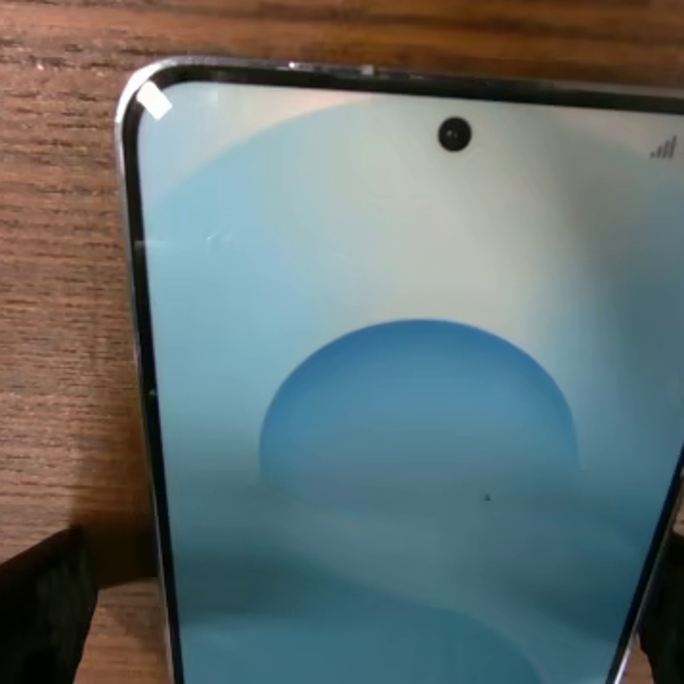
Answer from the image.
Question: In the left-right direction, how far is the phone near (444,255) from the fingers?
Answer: Right by 0.009 m

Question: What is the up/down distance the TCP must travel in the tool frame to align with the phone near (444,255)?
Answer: Up by 0.050 m

